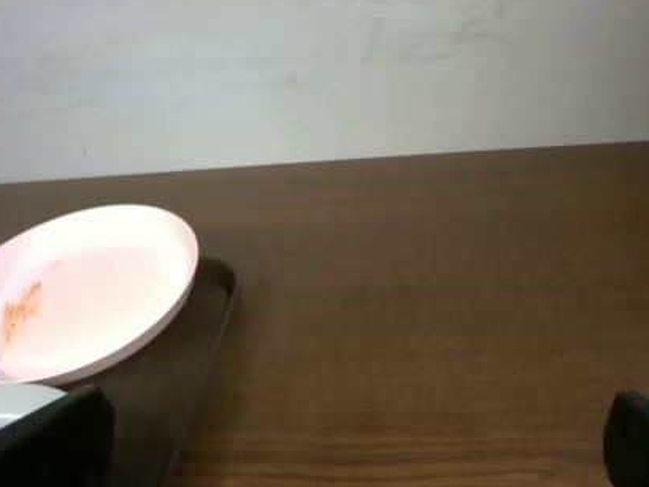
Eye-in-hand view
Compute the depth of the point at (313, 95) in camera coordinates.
around 590 mm

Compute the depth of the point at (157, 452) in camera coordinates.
around 289 mm

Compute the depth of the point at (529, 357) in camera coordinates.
around 317 mm

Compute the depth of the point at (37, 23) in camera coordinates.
around 572 mm

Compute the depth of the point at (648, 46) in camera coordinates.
around 529 mm

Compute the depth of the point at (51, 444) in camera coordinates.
around 81 mm

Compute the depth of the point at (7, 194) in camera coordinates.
around 644 mm

